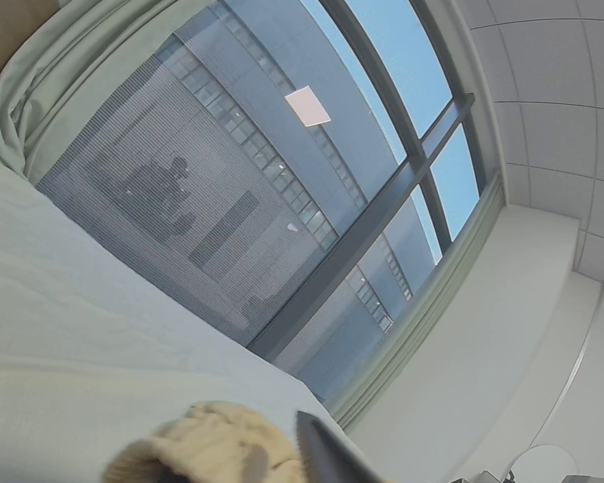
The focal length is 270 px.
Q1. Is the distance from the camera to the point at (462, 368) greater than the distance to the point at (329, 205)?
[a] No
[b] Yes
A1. [b]

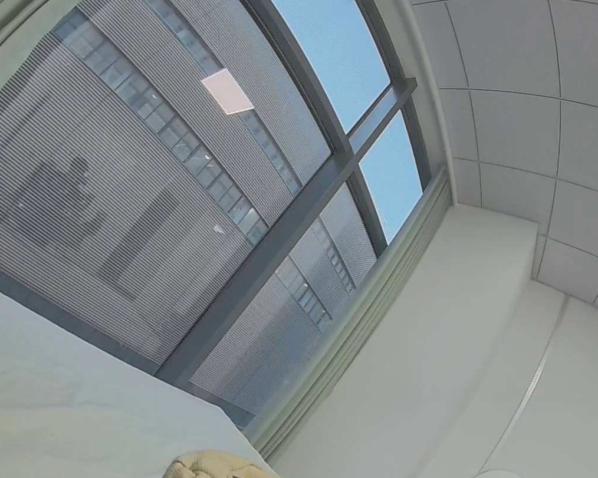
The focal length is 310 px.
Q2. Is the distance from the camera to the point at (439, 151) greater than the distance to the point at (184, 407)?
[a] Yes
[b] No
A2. [a]

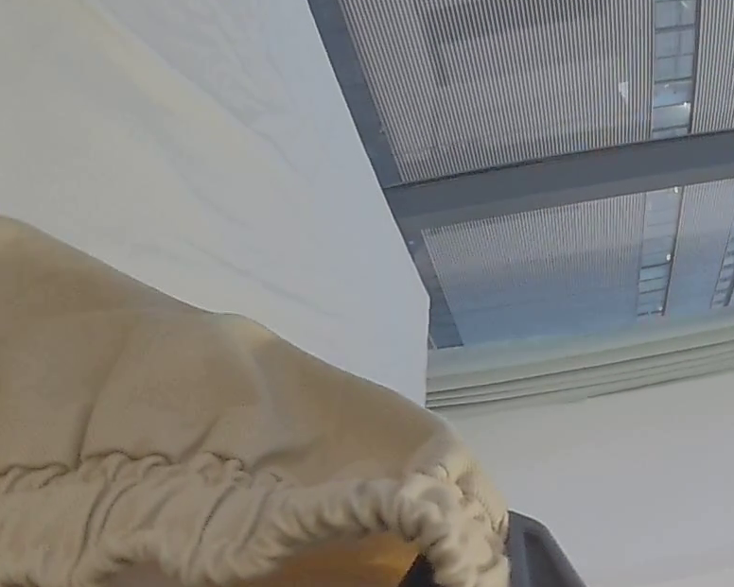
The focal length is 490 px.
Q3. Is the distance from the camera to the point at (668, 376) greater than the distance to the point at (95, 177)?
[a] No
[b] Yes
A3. [b]

